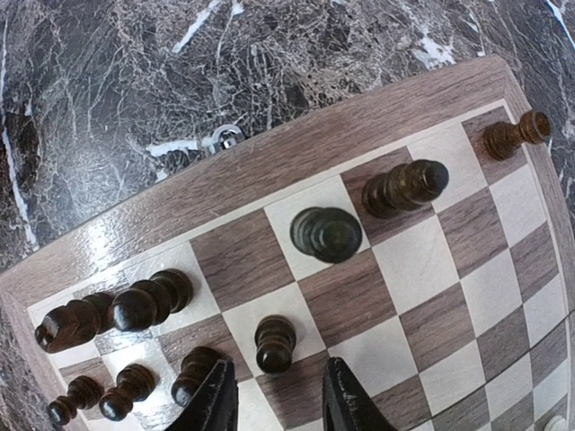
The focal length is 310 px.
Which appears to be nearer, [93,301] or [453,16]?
[93,301]

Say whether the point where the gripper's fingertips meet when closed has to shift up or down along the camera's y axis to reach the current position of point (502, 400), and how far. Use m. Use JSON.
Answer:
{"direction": "down", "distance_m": 0.042}

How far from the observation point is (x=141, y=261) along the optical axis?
11.1 cm

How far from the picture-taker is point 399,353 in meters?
0.110

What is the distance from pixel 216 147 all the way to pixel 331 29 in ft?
0.289

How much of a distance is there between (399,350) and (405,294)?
2.4 centimetres

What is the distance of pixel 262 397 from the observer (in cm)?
10.9

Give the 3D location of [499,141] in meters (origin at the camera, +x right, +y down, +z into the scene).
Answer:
(0.093, -0.032, 0.105)

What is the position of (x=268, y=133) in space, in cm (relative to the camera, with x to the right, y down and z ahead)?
(-0.4, -3.1, 11.3)

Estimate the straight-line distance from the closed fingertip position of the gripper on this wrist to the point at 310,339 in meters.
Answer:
0.021

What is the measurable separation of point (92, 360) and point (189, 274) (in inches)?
2.55

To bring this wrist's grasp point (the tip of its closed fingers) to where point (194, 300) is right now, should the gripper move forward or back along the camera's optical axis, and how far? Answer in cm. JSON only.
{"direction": "forward", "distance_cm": 1.7}

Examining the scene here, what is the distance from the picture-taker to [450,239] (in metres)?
0.112

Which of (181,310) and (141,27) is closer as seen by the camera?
(181,310)

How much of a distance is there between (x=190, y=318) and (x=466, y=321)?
114 mm

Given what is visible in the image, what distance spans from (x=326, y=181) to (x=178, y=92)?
0.286ft

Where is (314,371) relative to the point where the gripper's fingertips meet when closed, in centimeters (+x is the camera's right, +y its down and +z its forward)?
(1.3, 0.9, 1.6)

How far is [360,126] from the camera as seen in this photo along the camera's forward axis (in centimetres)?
11.3

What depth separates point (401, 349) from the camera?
110 mm

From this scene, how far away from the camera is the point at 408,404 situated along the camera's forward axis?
0.109 meters

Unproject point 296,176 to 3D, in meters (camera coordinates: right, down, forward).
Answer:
(0.006, -0.015, 0.112)

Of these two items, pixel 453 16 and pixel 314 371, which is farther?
pixel 453 16

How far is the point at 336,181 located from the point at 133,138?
0.100 m

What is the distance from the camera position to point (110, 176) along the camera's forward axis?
5.40 inches

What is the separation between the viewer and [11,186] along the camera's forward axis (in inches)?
5.39
